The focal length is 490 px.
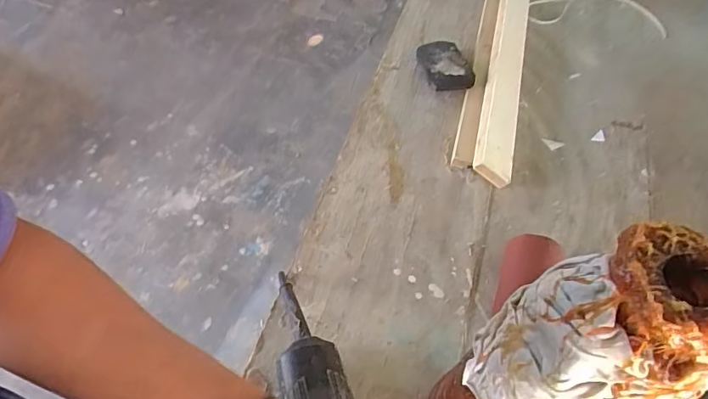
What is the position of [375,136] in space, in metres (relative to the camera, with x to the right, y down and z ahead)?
(0.028, -0.083, 0.649)

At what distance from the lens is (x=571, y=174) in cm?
63.7

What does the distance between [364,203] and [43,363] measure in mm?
360

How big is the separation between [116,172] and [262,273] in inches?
24.27

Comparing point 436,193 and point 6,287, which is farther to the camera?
point 436,193

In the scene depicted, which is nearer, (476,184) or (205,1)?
(476,184)

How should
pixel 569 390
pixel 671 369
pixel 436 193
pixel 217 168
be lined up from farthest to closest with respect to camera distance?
1. pixel 217 168
2. pixel 436 193
3. pixel 569 390
4. pixel 671 369

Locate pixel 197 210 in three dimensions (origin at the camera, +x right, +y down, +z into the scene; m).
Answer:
(-0.464, 0.031, 1.463)

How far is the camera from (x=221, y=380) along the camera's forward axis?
0.340 metres

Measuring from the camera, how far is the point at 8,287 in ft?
1.025

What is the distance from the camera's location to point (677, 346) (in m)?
0.196

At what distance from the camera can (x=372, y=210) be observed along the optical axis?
589 millimetres

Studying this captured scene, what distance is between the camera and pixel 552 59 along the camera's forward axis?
745mm

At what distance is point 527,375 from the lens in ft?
0.866

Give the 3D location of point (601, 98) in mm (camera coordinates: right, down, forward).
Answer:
(358, -147, 714)

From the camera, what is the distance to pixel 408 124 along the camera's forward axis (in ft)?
2.167

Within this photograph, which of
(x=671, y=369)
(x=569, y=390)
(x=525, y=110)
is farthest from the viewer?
(x=525, y=110)

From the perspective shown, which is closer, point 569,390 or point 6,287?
point 569,390

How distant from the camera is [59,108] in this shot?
5.565 feet

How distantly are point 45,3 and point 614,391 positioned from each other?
2347mm

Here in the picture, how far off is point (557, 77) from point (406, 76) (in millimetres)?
227

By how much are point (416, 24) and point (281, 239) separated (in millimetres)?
823

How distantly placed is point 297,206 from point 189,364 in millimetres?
1151
